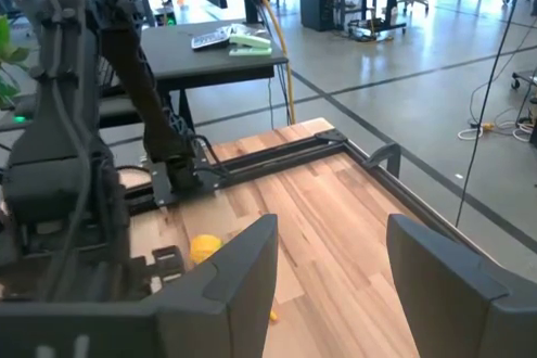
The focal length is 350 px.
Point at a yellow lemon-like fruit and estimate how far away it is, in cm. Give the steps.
Location: (206, 243)
Opposite edges: (191, 255), (216, 236)
Apparent span = √((216 - 191)² + (255 - 236)²) = 31 px
Physical span ≈ 4.7 cm
Distance = focal length × physical span / apparent span = 350 × 4.7 / 31 = 53.1 cm
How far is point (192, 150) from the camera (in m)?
0.660
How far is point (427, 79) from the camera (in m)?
3.425
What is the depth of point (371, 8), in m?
4.913
